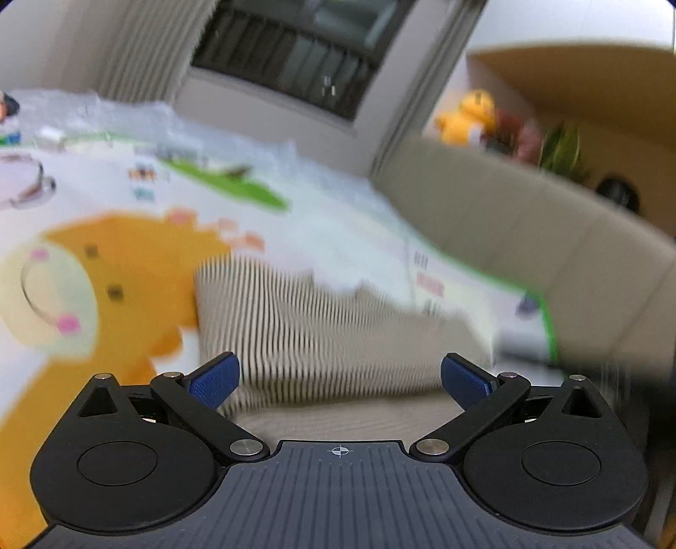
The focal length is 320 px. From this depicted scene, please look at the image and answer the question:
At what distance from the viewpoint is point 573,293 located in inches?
17.57

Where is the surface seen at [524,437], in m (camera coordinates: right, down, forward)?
(0.042, 0.036, 0.057)

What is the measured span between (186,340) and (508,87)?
1747mm

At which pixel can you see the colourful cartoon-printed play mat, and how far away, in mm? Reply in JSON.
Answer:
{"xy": [126, 262], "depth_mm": 232}

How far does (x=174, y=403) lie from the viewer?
7.3cm

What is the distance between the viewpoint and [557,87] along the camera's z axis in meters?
0.920

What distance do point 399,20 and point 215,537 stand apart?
2593 millimetres

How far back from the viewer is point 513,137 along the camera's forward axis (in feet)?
3.080

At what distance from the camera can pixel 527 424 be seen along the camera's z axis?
0.201ft

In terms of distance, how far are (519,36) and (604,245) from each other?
102.6 centimetres

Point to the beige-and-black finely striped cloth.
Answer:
(320,333)

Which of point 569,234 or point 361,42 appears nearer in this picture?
point 569,234

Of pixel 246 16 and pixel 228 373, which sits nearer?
pixel 228 373

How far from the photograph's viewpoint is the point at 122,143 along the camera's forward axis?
0.511 m

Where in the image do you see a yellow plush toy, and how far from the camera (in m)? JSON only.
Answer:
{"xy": [469, 113], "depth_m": 1.151}

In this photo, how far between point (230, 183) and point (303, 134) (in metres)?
1.669

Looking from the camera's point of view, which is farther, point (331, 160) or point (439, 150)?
point (331, 160)

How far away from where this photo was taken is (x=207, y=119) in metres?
1.801

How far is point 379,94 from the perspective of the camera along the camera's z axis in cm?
193.3

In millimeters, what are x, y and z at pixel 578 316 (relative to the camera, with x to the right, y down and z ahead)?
(406, 63, 423)
